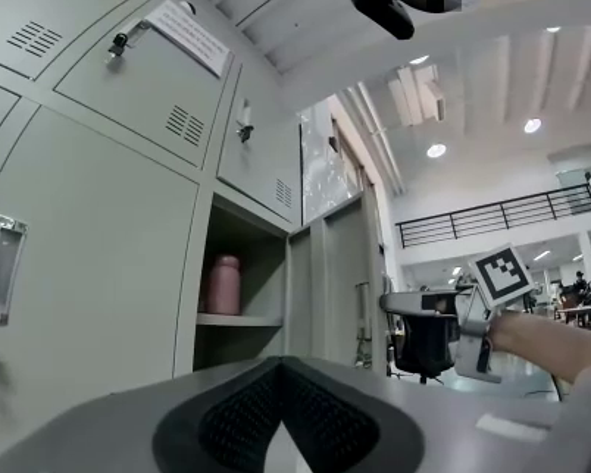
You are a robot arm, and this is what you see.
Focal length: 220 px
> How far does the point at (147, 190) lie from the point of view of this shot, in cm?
27.4 cm
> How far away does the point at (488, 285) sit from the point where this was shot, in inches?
8.2 in
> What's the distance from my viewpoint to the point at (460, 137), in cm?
501.3 cm
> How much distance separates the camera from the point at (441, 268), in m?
5.714 m
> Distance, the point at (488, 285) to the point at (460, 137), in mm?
6968 mm
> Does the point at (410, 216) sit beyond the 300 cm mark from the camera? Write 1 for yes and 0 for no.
1
